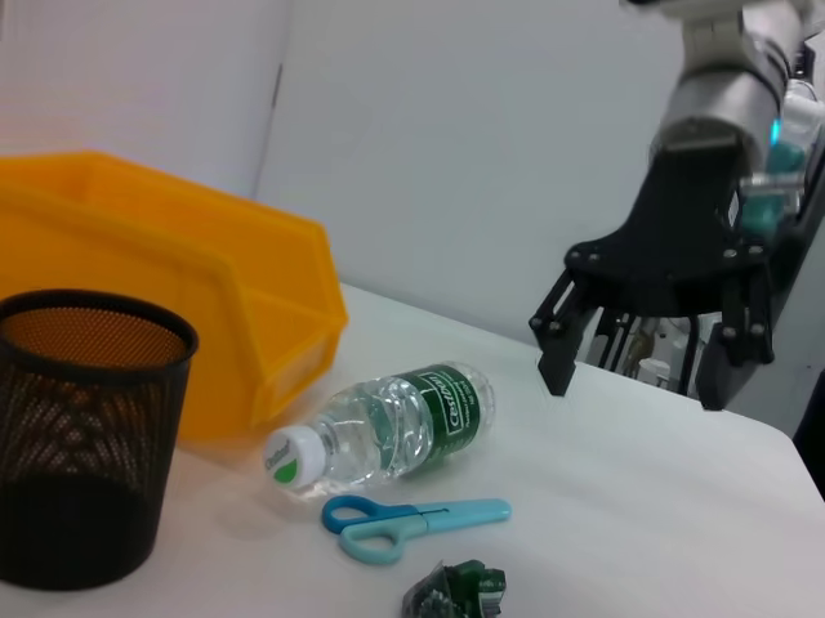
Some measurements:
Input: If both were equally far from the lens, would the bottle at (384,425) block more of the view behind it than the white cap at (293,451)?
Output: Yes
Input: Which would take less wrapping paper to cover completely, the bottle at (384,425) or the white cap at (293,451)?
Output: The white cap
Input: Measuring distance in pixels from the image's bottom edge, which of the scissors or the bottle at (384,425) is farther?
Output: The bottle
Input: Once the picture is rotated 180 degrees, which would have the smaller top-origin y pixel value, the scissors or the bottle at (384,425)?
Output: The scissors
